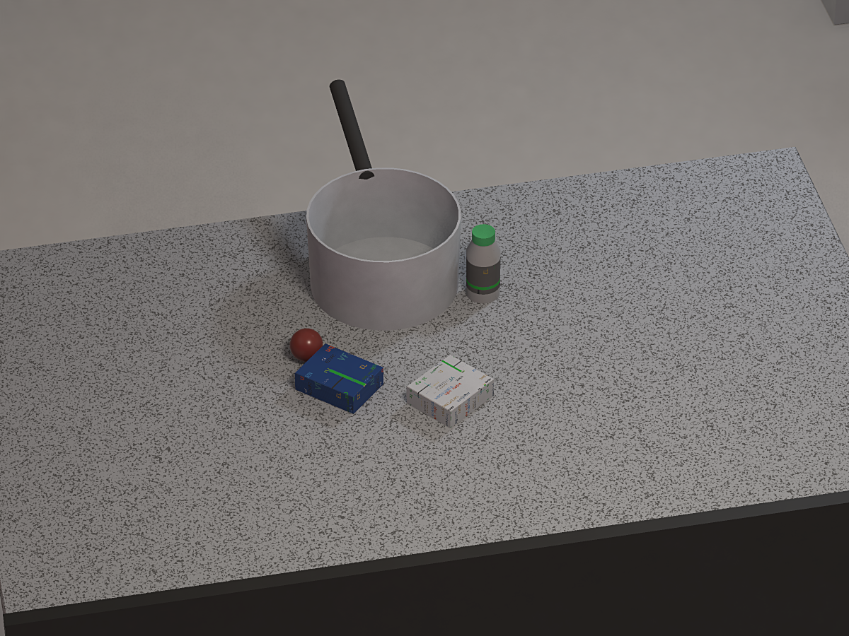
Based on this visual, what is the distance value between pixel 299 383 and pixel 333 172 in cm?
144.3

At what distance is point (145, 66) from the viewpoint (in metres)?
6.317

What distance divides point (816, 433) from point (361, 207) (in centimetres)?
69.4

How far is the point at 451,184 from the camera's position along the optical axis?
238.57 inches

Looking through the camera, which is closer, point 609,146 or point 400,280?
point 400,280

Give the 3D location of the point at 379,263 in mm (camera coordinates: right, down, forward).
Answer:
(-57, -70, 4708)

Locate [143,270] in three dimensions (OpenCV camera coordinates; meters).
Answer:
(-0.370, -0.063, 4.880)

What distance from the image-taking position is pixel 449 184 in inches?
238.57

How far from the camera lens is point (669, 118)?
20.334 feet

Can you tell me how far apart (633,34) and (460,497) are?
2.009m

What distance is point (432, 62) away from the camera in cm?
632.4

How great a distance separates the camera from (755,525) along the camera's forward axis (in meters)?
4.283

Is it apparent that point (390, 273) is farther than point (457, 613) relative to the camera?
Yes

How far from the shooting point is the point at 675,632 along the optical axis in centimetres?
436.7

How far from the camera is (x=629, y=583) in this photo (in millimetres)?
4300

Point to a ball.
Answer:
[305, 343]

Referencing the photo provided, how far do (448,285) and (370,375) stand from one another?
0.196m

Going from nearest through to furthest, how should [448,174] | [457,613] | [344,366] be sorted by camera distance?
1. [457,613]
2. [344,366]
3. [448,174]
